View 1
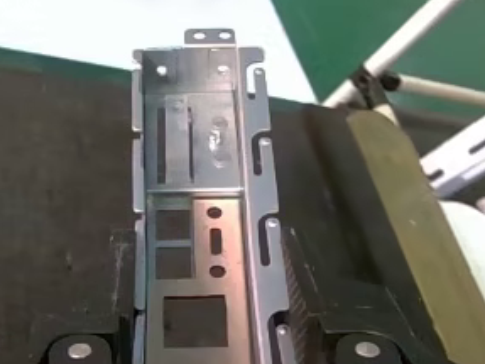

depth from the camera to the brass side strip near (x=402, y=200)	34 cm.
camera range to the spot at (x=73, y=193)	23 cm.
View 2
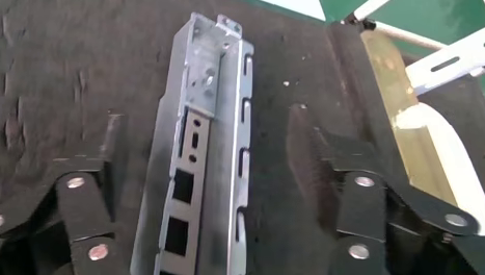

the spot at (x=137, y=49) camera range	19 cm.
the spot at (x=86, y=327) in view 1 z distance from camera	12 cm.
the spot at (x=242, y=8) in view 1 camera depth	61 cm.
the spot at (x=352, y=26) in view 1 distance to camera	190 cm.
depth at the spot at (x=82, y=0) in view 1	49 cm.
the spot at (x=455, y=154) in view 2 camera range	44 cm.
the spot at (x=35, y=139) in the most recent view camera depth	15 cm.
